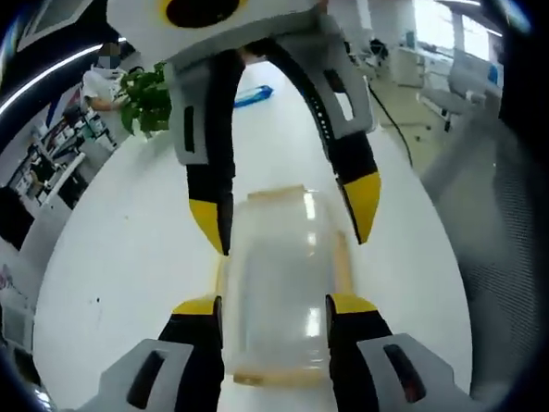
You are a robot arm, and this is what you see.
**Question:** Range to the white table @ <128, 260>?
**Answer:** Roughly 11.1 in

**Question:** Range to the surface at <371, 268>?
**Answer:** Roughly 7.9 in

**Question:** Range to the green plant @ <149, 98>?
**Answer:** Roughly 16.3 in

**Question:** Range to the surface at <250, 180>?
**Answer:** Roughly 13.6 in

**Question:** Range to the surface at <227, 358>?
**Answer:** Roughly 6.5 in

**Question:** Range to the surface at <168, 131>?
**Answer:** Roughly 26.4 in

